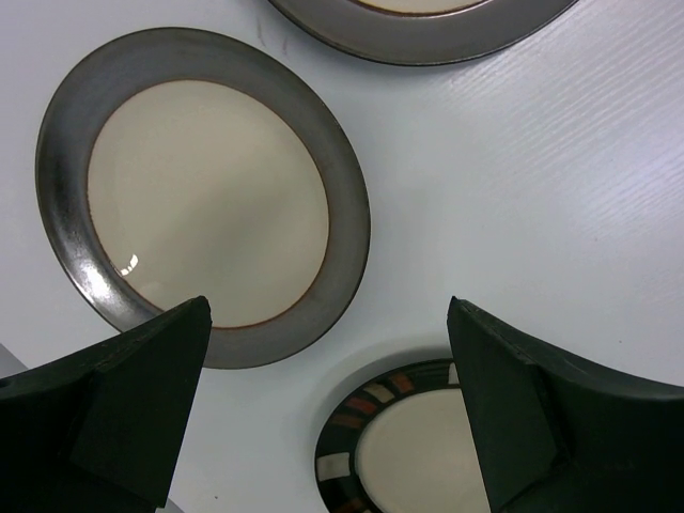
> Does the grey-rimmed plate located at (x=139, y=61) appear on the left or right relative to the tool tip?
Left.
> Report the distance the grey-rimmed plate located at (x=139, y=61) lies ahead of the fingertips along the gripper's heading. (in centimetres) No need to be exact.
16 centimeters.
